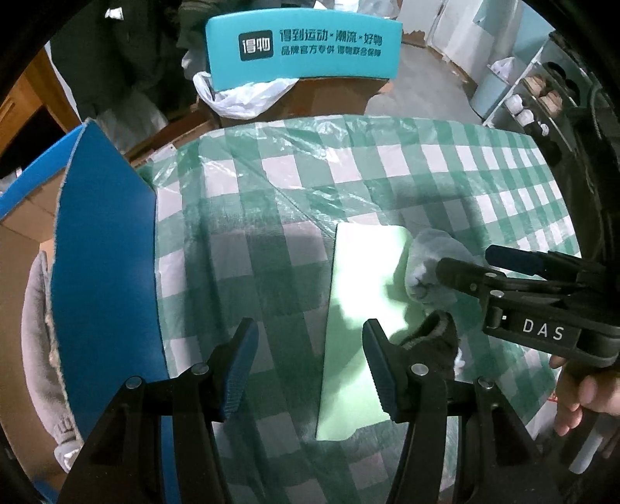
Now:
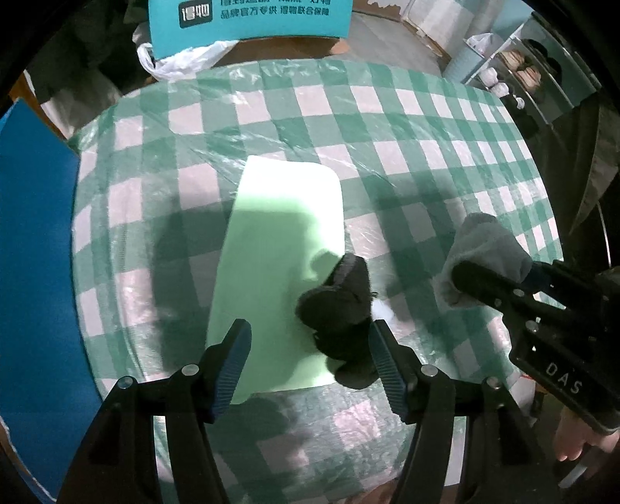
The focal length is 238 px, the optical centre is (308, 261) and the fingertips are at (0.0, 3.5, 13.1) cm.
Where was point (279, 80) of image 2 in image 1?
[364, 138]
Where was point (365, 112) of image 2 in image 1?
[435, 172]
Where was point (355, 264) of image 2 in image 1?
[448, 320]
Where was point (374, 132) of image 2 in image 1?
[443, 192]
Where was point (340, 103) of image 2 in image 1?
[415, 163]
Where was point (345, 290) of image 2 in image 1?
[438, 340]
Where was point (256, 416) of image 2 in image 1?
[355, 446]
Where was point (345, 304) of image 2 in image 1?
[437, 351]
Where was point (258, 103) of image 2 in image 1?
[348, 161]
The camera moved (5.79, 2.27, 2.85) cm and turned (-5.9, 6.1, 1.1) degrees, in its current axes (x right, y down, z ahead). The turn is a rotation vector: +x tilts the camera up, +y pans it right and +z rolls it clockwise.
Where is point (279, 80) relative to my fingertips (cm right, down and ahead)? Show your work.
In image 1: (364, 138)
Lens distortion: too large to triangulate
Estimated depth ≈ 17.3 cm
Right of the camera ≈ -2.7 cm
Down from the camera ≈ -16.8 cm
Offset = (right, down, depth) - fingertips = (-2.7, -16.8, 17.3) - (0.0, 3.5, 13.1) = (-2.7, -20.3, 4.2) cm
If I closed now, would that point be between the fingertips? no
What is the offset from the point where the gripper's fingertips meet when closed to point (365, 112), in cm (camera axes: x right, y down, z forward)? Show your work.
In image 1: (435, 172)
Lens distortion: too large to triangulate
Estimated depth ≈ 19.6 cm
Right of the camera ≈ 5.6 cm
Down from the camera ≈ -14.6 cm
Offset = (right, down, depth) - fingertips = (5.6, -14.6, 19.6) - (0.0, 3.5, 13.1) = (5.6, -18.1, 6.5) cm
If I closed now, would that point be between the fingertips? no
